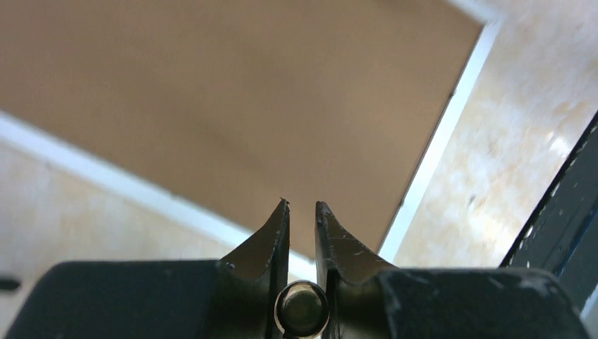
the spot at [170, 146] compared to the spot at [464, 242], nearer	spot at [170, 146]
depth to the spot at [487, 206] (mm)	355
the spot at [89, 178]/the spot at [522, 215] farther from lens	spot at [522, 215]
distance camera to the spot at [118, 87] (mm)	267
